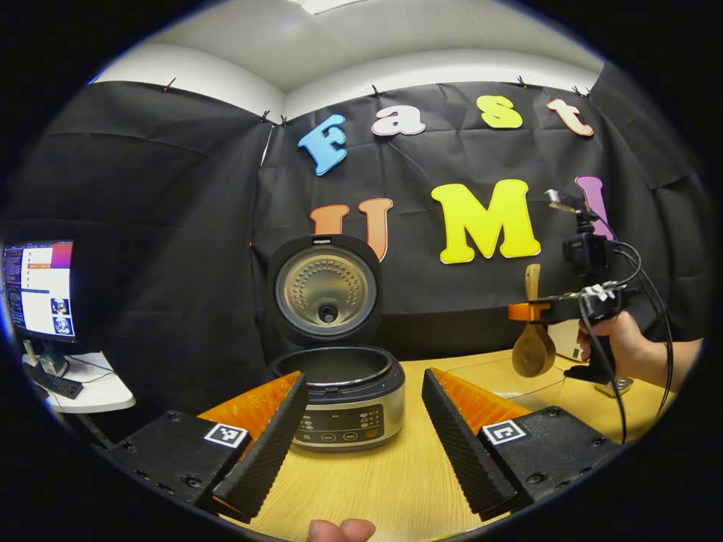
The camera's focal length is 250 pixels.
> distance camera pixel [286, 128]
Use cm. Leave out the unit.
105.4
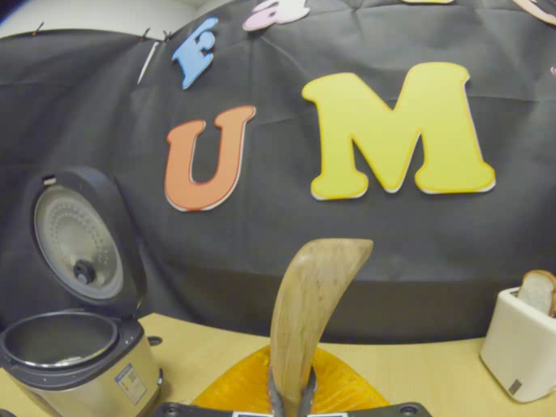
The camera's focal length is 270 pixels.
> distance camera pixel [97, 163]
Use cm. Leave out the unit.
87.2
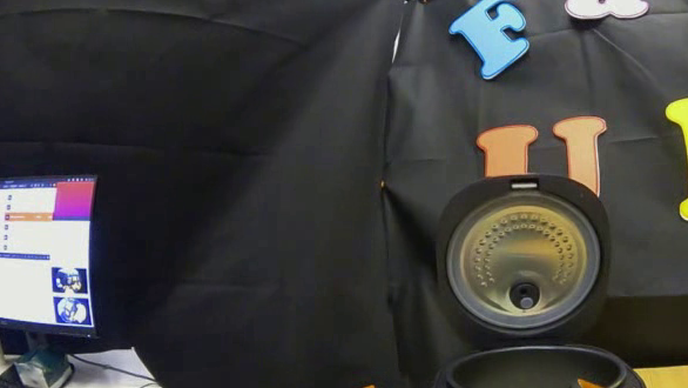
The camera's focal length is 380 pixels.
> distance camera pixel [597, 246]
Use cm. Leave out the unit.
36.2
